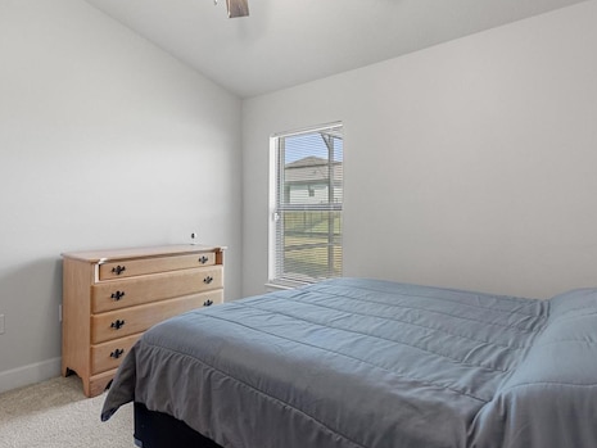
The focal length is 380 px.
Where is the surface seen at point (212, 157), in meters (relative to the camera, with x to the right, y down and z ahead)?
(-0.82, -0.65, 3.71)

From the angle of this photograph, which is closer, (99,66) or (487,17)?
(487,17)

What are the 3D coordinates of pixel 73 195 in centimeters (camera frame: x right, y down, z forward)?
(-164, -21, 288)

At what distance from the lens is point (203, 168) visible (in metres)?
3.64

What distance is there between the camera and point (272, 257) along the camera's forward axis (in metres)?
3.77

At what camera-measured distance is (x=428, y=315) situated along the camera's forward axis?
66.4 inches

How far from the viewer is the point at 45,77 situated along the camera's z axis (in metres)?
2.72

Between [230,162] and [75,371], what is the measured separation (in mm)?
2154

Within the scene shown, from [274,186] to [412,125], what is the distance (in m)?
1.55

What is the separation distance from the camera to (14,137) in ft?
8.54

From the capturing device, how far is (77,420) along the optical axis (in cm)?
222

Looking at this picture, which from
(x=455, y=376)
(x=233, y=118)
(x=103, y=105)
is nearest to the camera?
(x=455, y=376)

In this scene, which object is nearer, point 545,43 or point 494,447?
point 494,447

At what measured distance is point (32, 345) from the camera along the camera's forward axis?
274cm

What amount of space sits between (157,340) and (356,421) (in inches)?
37.5

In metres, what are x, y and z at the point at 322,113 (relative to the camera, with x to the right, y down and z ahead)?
(0.22, -0.95, 3.26)

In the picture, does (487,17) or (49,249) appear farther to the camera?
(49,249)

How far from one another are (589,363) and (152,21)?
3.38m

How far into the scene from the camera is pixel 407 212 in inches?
109

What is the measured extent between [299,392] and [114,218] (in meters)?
2.50

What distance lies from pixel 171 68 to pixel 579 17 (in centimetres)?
302

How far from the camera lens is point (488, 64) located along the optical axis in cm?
234

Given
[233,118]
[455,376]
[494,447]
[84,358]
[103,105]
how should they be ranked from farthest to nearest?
[233,118], [103,105], [84,358], [455,376], [494,447]
